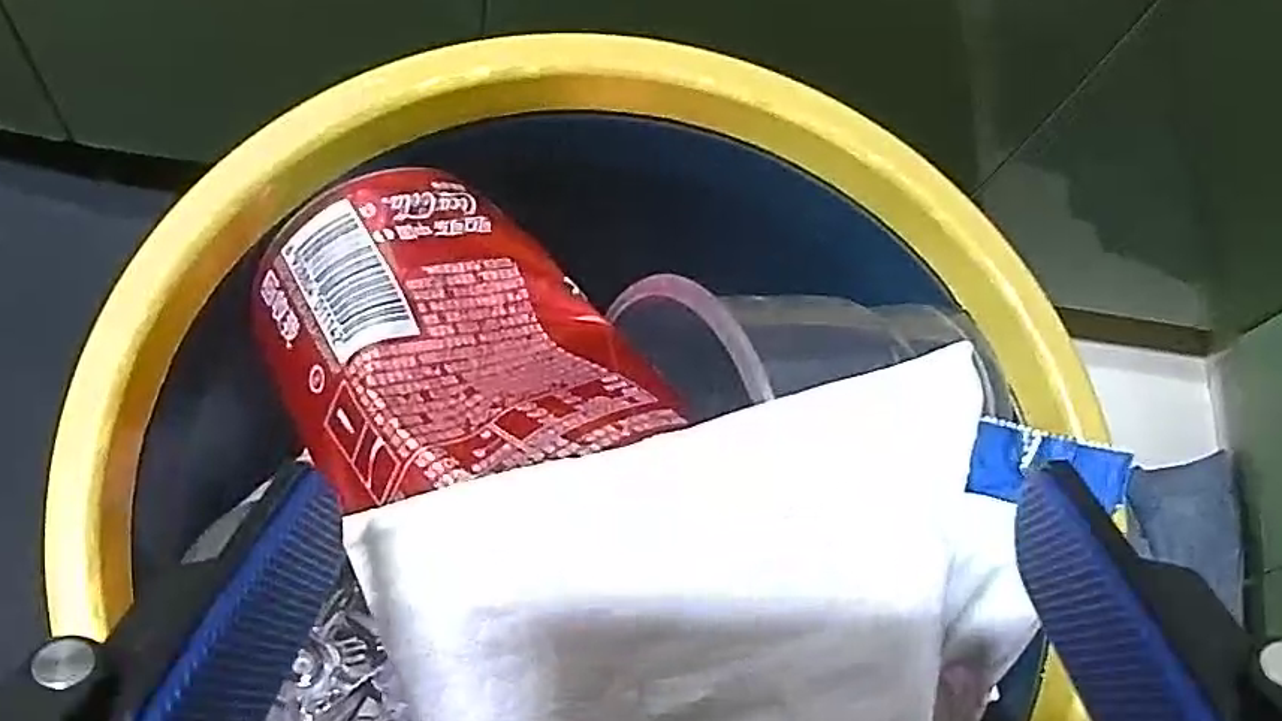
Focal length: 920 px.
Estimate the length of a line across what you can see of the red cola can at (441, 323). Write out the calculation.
True size ~ 6.7 cm
Opposite edges: (269, 366), (577, 290)
Size in the image = sqrt((577 - 269)**2 + (366 - 290)**2) = 317 px
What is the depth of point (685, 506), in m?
0.143
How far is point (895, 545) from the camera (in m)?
0.148
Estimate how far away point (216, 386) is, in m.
0.180
